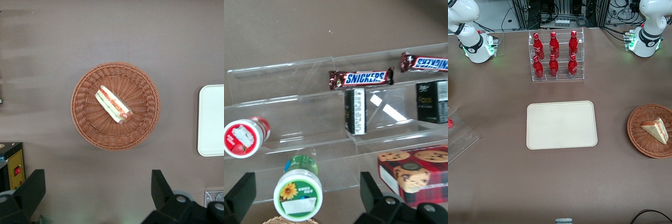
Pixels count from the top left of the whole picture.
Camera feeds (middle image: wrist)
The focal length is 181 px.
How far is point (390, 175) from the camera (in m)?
0.243
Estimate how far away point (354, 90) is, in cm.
28.4
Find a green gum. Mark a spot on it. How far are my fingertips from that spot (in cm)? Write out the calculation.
Where the fingertips would meet: at (308, 173), depth ≈ 15.5 cm
Green gum: at (298, 193), depth ≈ 19.6 cm
Forward = object depth - fingertip depth = 19.6 - 15.5 = 4.1 cm
Right of the fingertips ≈ -1.4 cm
Down from the fingertips ≈ 3.6 cm
Straight-line distance = √(forward² + right² + down²) = √(4.1² + (-1.4)² + 3.6²) = 5.6 cm
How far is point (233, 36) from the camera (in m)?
0.405
